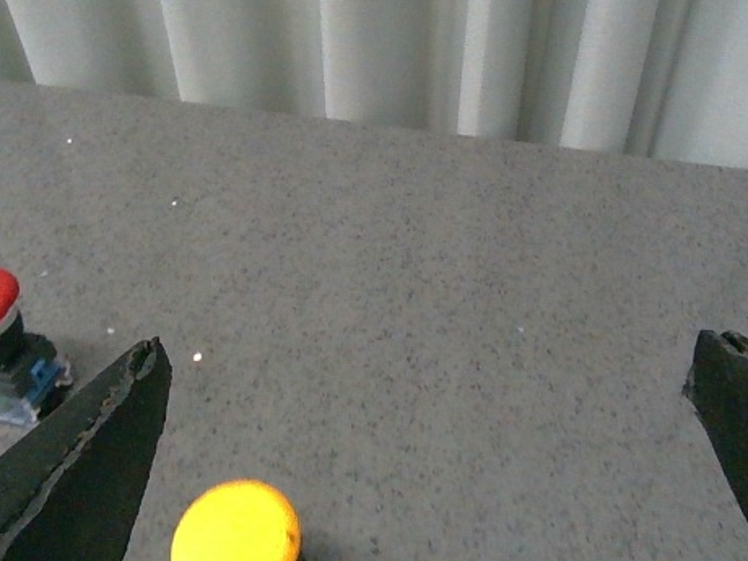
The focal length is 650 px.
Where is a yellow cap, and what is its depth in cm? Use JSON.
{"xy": [236, 537], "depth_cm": 19.6}
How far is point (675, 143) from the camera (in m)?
0.529
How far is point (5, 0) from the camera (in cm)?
63.3
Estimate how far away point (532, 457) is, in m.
0.302
